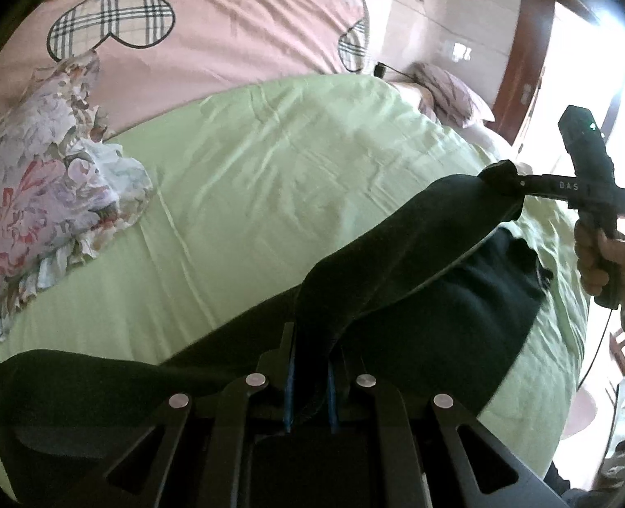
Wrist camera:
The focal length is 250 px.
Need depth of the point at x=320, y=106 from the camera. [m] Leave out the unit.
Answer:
0.407
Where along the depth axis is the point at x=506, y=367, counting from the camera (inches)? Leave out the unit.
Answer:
6.3
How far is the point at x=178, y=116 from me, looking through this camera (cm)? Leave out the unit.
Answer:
31.6
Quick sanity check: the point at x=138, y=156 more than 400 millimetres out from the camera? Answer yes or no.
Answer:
No.
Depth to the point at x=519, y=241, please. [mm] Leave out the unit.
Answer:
242
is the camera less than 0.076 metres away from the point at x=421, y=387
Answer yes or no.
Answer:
No.
